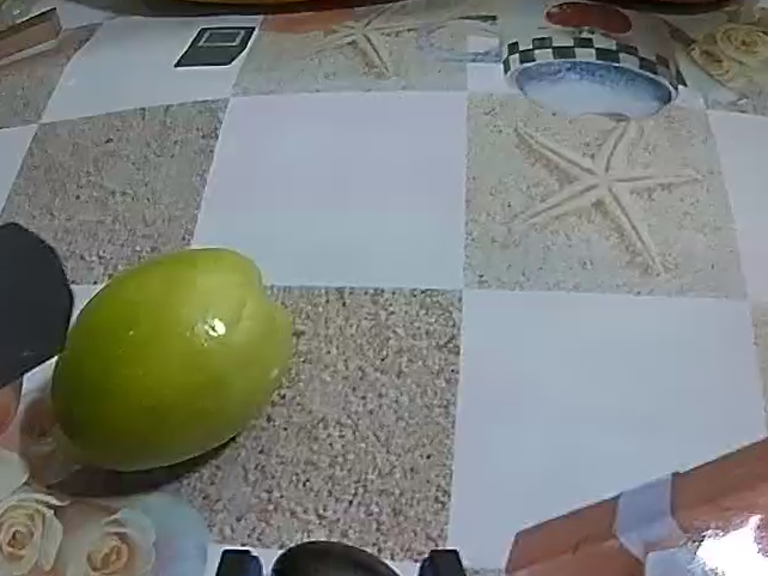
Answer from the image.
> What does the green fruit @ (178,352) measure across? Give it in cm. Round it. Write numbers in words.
Five centimetres.
